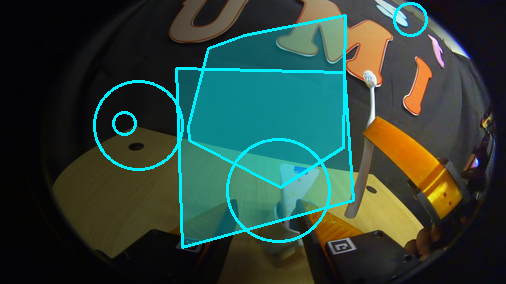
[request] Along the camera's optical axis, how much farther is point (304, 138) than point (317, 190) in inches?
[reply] 5.4 inches
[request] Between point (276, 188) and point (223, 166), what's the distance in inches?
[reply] 7.3 inches
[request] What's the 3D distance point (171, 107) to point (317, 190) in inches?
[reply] 26.7 inches
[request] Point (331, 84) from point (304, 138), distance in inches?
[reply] 10.7 inches
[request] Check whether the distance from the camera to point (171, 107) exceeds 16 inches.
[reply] Yes
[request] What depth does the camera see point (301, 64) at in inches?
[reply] 18.0 inches
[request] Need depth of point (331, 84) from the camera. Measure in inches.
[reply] 19.0 inches
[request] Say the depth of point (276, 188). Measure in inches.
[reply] 17.0 inches
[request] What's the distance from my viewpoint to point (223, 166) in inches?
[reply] 18.9 inches
